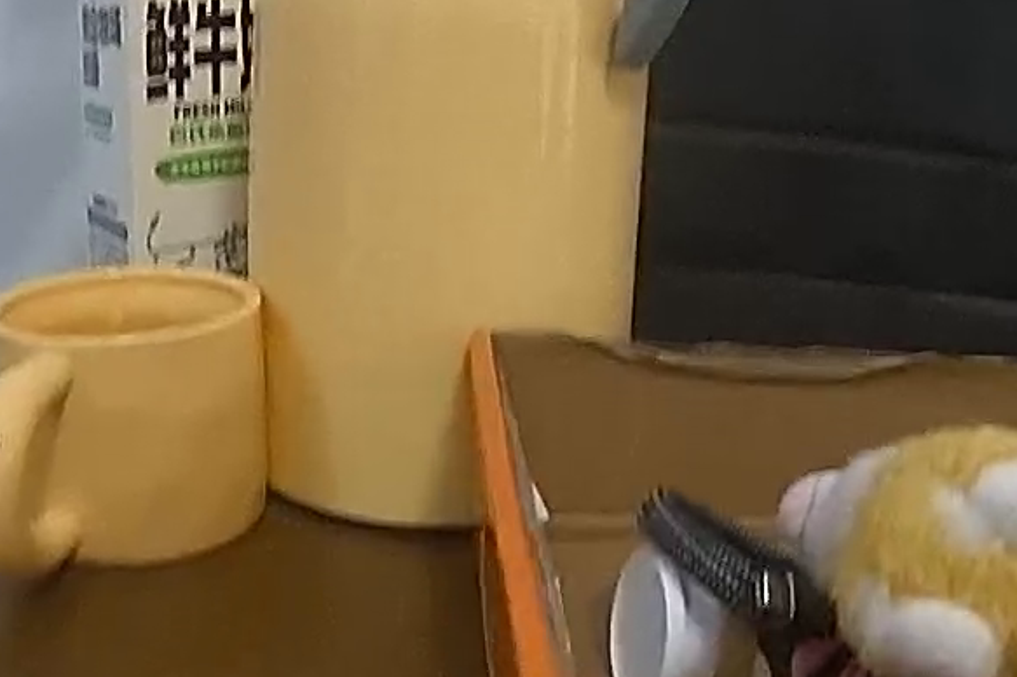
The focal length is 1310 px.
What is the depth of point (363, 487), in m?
0.436
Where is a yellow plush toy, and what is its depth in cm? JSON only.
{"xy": [974, 562], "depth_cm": 24.6}
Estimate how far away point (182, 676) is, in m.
0.346
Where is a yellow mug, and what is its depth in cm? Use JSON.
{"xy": [112, 437], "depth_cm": 38.4}
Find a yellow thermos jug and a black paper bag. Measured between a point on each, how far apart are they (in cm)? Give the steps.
Yellow thermos jug: at (471, 18), depth ≈ 38.4 cm
Black paper bag: at (887, 89), depth ≈ 53.8 cm
Difference across the image ≈ 16.8 cm
Depth difference = 53.8 - 38.4 = 15.4 cm
Total distance = √(difference across the image² + depth difference²) = √(16.8² + 15.4²) = 22.8 cm
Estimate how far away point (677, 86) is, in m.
0.541
